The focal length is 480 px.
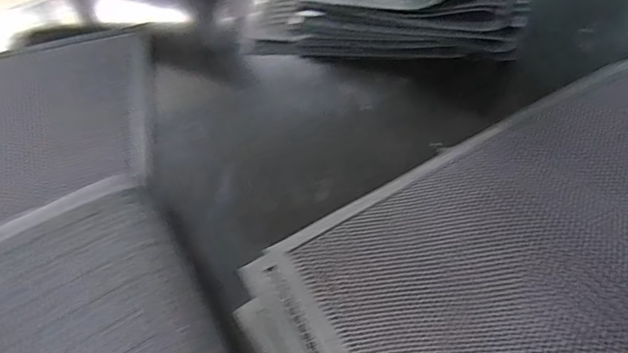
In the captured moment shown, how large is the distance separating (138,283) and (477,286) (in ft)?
1.416

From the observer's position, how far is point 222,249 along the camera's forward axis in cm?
72.4

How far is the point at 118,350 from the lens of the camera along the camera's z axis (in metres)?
0.602

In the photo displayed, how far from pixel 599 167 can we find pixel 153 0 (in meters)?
1.498

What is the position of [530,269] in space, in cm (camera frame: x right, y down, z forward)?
(27.4, 11.8, 58.6)

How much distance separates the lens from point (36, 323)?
0.625 m

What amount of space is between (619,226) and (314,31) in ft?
2.052

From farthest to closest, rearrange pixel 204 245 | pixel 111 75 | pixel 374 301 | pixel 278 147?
pixel 111 75, pixel 278 147, pixel 204 245, pixel 374 301

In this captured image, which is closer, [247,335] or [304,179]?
[247,335]

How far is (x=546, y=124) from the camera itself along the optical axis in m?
0.772

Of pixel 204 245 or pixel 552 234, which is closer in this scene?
pixel 552 234

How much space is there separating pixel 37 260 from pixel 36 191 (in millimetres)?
240

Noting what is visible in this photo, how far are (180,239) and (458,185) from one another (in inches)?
16.40

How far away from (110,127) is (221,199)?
11.66 inches

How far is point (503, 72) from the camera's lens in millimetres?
888

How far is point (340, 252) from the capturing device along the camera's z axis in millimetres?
685

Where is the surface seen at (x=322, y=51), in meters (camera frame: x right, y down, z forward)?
(0.019, -0.241, 0.936)

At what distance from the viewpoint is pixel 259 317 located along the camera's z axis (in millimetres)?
659

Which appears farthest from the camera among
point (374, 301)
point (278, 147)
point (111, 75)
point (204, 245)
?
point (111, 75)

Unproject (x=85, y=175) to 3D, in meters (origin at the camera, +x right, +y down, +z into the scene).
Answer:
(-0.396, -0.002, 0.893)

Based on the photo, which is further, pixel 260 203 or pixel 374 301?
pixel 260 203

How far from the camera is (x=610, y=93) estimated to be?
2.557 feet

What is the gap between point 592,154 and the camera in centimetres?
72.3
